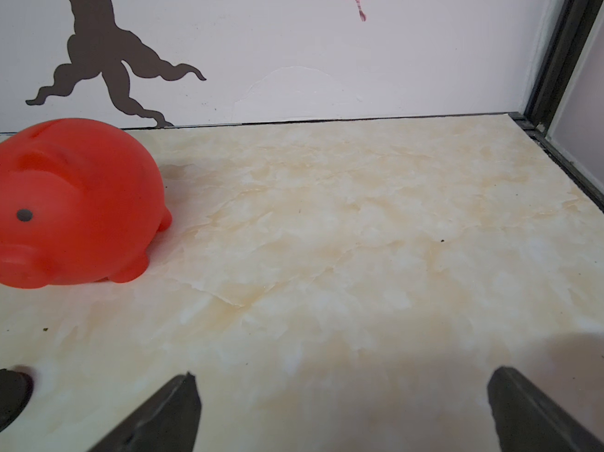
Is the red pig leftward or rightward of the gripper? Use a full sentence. Relative to the gripper, the red pig is on the left.
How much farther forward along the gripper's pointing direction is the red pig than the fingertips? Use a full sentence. Looking down the gripper's axis, the fingertips are behind the red pig by 0.107 m.
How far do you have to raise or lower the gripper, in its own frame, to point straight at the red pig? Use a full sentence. To bring the jaws onto the red pig vertically in the wrist view, the gripper should travel 0.007 m up.
